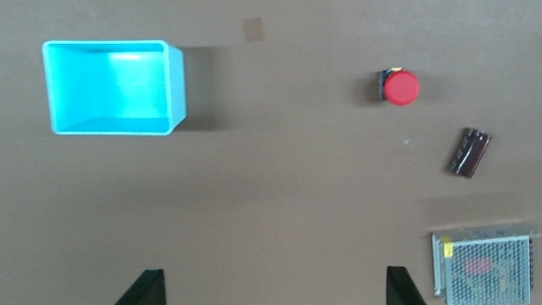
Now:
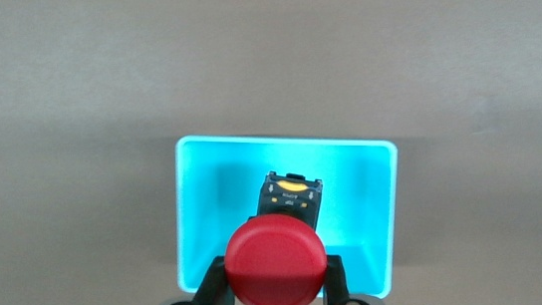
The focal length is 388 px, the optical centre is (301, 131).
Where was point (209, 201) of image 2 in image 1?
[82, 89]
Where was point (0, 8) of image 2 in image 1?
out of view
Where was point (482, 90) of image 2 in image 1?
[250, 13]
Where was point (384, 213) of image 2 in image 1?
[171, 86]
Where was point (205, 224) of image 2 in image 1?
[78, 101]
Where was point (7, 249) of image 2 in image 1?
out of view
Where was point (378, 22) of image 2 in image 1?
out of view
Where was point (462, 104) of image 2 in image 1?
[238, 23]
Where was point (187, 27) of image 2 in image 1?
out of view
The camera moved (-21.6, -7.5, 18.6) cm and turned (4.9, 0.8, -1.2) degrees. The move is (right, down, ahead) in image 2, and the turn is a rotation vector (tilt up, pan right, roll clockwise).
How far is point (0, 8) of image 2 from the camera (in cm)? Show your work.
Match in image 1: out of view, so can't triangulate
Depth ≈ 31.4 cm
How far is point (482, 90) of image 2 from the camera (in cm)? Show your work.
Match in image 1: (250, 13)
Lens distortion: small
Corrected for the turn = (250, 13) rotated by (-4.9, -0.8, 1.2) degrees = (248, 47)
Disparity in x = 248 − 482 = -234 px
Pixels from centre = 248 − 301 = -53 px
Depth = (focal length × move right − pixels from centre × move ahead) / disparity = (388 × (-21.6) − (-53) × 18.6) / (-234) = (-8380.8 − (-985.8)) / (-234) = -7395 / (-234) = 31.6 cm
